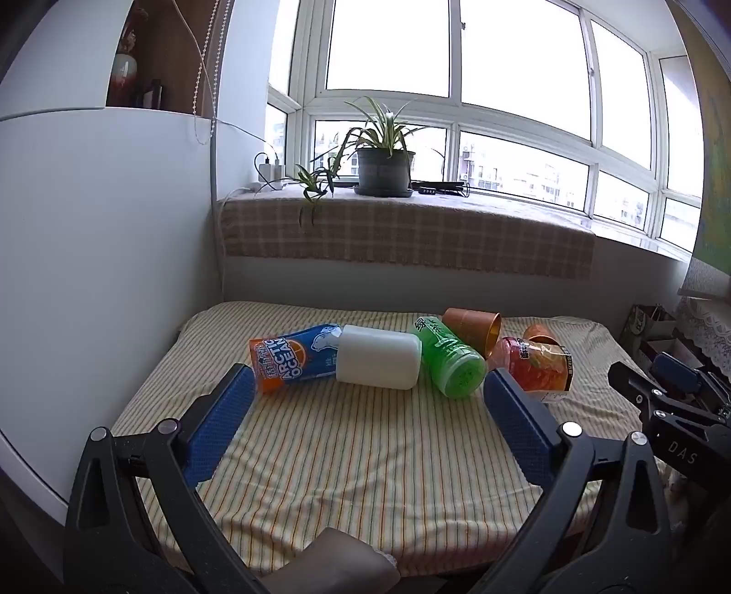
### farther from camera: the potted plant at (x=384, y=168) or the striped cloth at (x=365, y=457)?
The potted plant

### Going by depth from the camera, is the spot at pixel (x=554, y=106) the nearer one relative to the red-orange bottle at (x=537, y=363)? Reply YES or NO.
NO

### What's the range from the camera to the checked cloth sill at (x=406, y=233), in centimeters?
Roughly 56.5 centimeters

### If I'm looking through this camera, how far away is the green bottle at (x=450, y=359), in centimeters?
Roughly 30.7 centimeters

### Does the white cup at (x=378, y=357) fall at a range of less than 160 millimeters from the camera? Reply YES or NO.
NO

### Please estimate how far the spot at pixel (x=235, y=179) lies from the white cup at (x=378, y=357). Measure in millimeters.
Roughly 582 millimeters

